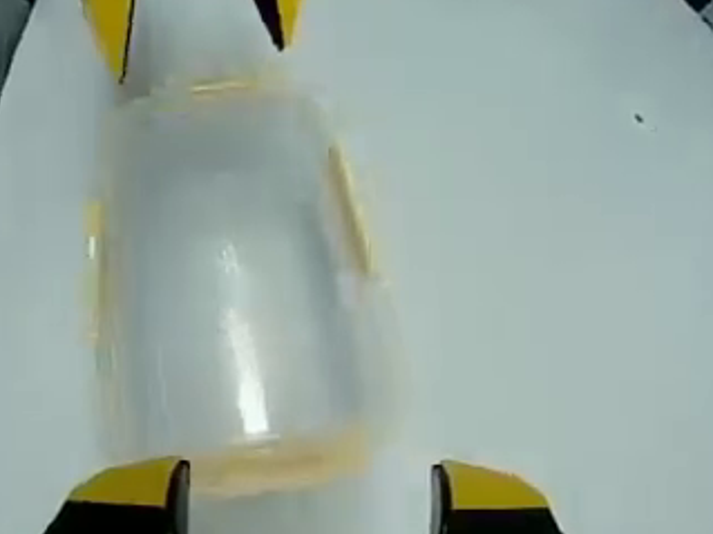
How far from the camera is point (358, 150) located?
12.15 inches

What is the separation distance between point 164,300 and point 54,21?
0.30 m

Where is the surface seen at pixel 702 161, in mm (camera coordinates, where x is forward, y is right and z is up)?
(425, 404, 109)

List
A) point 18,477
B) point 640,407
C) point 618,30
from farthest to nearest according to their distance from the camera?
point 618,30
point 640,407
point 18,477

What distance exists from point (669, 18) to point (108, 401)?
0.96m

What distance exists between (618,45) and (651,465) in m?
0.50

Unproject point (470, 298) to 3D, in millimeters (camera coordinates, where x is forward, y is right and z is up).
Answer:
(276, 68, -19)

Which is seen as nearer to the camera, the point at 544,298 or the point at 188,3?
the point at 544,298

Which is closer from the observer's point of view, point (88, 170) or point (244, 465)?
point (244, 465)

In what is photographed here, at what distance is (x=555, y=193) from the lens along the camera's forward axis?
33.3 centimetres

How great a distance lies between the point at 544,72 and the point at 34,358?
18.70 inches

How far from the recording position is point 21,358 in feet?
0.65

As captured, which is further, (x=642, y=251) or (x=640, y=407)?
(x=642, y=251)

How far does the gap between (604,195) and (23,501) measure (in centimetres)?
44.2

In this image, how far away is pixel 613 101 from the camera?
42.0cm

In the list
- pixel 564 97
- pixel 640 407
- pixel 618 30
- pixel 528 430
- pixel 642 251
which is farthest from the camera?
pixel 618 30

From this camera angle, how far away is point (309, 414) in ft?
0.74

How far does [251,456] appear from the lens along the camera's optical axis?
8.24 inches

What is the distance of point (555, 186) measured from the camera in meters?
0.34

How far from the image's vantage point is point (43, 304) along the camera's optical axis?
0.21 meters

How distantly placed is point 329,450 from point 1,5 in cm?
46.2

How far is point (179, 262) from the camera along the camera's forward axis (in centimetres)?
24.6

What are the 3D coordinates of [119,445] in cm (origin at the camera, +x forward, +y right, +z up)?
(19.6, -11.2, -8.9)
